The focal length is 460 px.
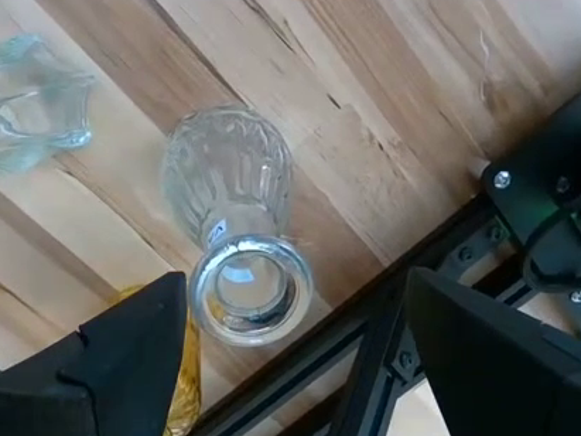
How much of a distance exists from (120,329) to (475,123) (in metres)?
0.26

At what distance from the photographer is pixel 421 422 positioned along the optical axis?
14.30 inches

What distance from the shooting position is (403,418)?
14.13 inches

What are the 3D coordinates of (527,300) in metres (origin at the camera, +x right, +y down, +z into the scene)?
(0.153, 0.054, 0.309)

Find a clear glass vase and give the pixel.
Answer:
(233, 218)

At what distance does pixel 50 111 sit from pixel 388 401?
9.09 inches

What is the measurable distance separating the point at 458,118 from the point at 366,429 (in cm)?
18.0

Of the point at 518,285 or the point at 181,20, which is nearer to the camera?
the point at 181,20

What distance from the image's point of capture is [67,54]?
22.1cm

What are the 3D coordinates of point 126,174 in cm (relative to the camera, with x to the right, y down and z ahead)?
(-9.2, -2.4, 24.9)

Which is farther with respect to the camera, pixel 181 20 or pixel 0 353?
pixel 0 353

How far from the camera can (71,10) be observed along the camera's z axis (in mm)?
214

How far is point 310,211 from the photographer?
11.01 inches

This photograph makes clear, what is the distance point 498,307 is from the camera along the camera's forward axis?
3.39 inches

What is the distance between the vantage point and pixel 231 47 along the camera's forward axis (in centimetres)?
23.6

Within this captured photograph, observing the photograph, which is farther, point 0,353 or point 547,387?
point 0,353

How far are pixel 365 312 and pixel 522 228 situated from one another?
0.344 ft

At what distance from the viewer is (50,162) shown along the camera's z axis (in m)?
0.24
